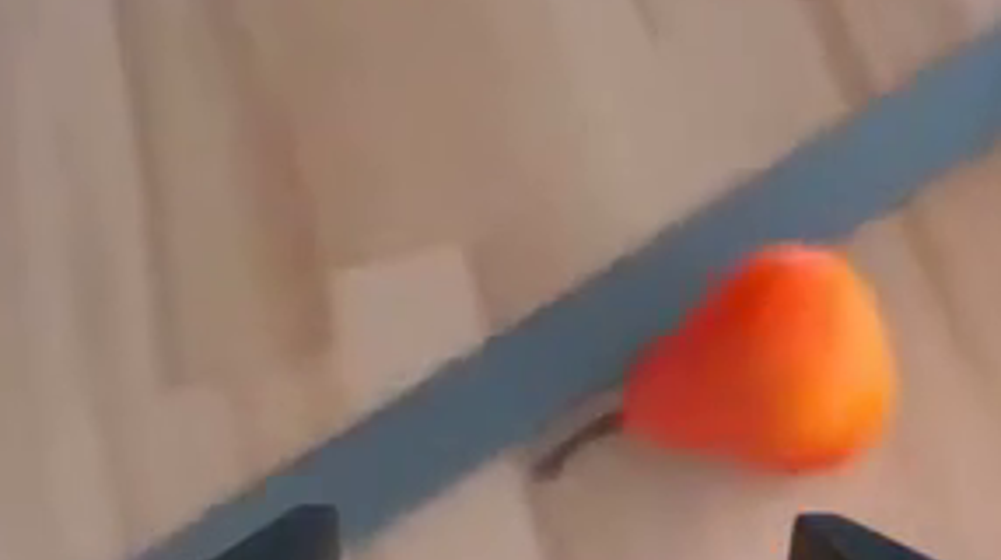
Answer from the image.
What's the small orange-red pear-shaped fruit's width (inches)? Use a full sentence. The small orange-red pear-shaped fruit is roughly 1.2 in across.
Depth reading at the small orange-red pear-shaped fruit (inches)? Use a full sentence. Measured from the camera, the small orange-red pear-shaped fruit is 5.8 in away.
